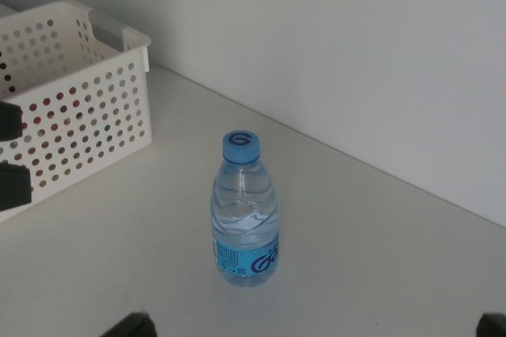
### Does the bottle at (246, 218) measure less than 2 in from side to side?
No

### In this image, is the blue cap at (240, 139) narrower than 2 in?
Yes

